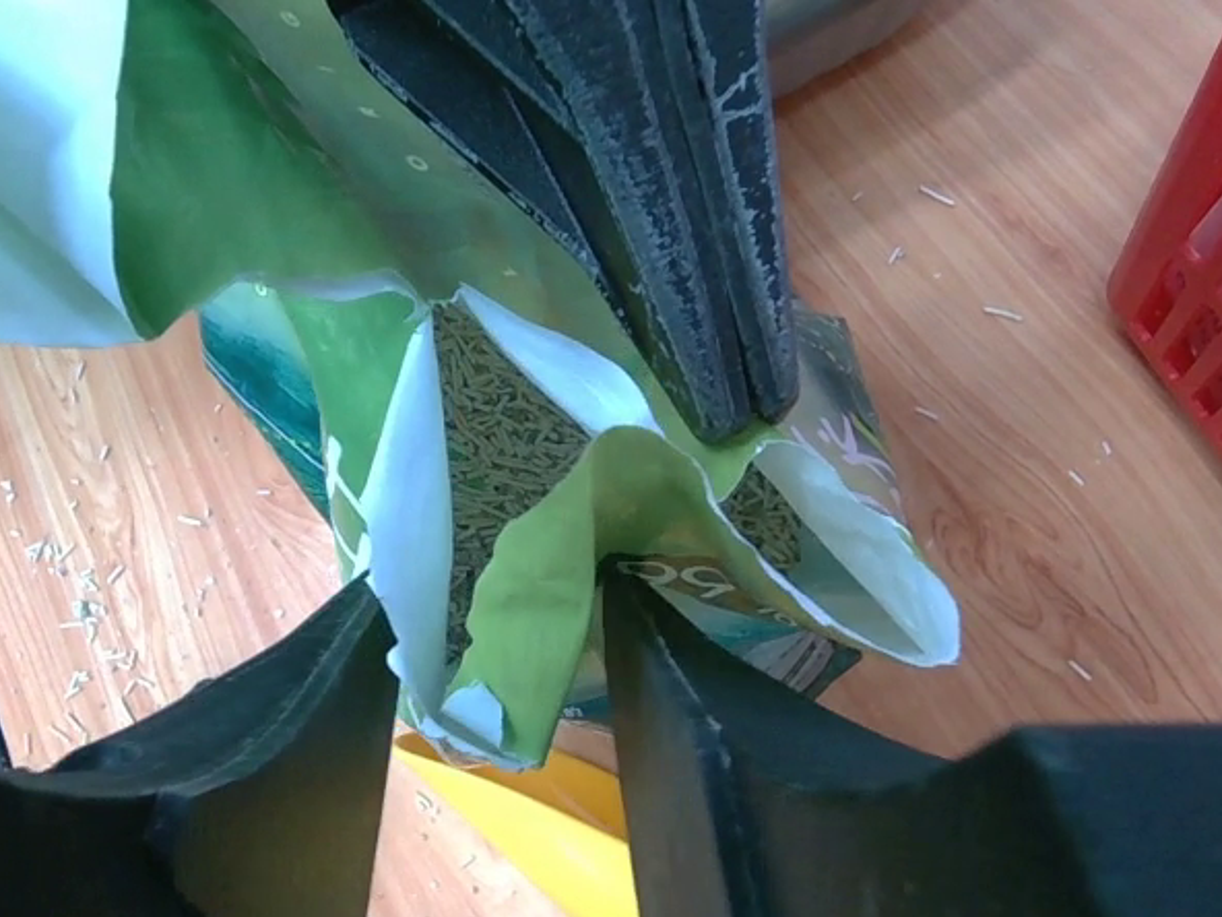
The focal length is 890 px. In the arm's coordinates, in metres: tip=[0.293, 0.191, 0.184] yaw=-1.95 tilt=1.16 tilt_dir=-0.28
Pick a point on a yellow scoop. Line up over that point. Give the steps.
Yellow scoop: pixel (550, 814)
Going straight down, the gripper lands at: (471, 597)
Error right in the image ≈ -0.009 m, ignoring height (the point only appears right of the landing spot because of the viewpoint)
Error up in the image ≈ -0.043 m
Image right, in the arm's axes = (cos(yaw), sin(yaw)) = (cos(-1.95), sin(-1.95)) = (-0.370, -0.929)
Image up, in the arm's axes = (-sin(yaw), cos(yaw)) = (0.929, -0.370)
Move = error right × image right + error up × image up = -0.009 × (-0.370, -0.929) + (-0.043) × (0.929, -0.370) = (-0.037, 0.024) m
Target = tip + move = (0.293, 0.191) + (-0.037, 0.024) = (0.256, 0.215) m
Length of the move = √((-0.037)² + 0.024²) = 0.044 m
Already lined up (within 0.02 m)? 0.044 ≥ 0.02, so no
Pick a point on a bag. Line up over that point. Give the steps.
Bag: pixel (81, 207)
Going straight down, the gripper lands at: (471, 597)
Error right in the image ≈ -0.007 m
Error up in the image ≈ 0.018 m
Image right, in the arm's axes = (cos(yaw), sin(yaw)) = (cos(-1.95), sin(-1.95)) = (-0.370, -0.929)
Image up, in the arm's axes = (-sin(yaw), cos(yaw)) = (0.929, -0.370)
Move = error right × image right + error up × image up = -0.007 × (-0.370, -0.929) + 0.018 × (0.929, -0.370) = (0.019, 0.000) m
Target = tip + move = (0.293, 0.191) + (0.019, 0.000) = (0.312, 0.191) m
Length of the move = √(0.019² + 0.000²) = 0.019 m
Already lined up (within 0.02 m)? 0.019 < 0.02, so yes
